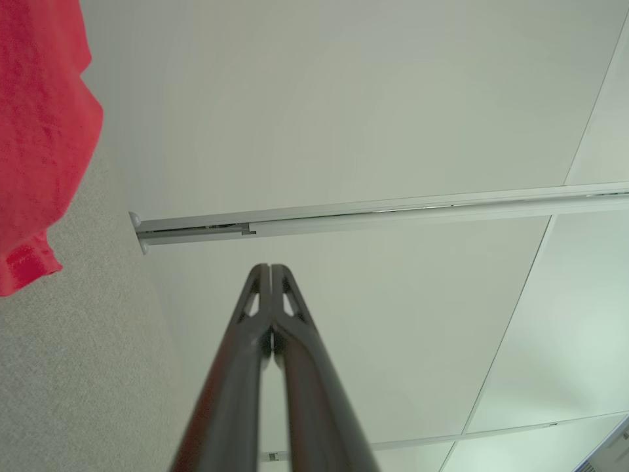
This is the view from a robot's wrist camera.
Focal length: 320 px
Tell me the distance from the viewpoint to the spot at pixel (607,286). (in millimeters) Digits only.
927
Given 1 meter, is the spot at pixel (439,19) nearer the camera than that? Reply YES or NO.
YES
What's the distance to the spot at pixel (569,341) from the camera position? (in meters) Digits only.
1.019
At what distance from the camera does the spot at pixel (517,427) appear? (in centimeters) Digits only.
122.4
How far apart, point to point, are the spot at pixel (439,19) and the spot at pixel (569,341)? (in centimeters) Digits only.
98.3
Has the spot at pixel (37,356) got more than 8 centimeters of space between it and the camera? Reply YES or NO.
YES
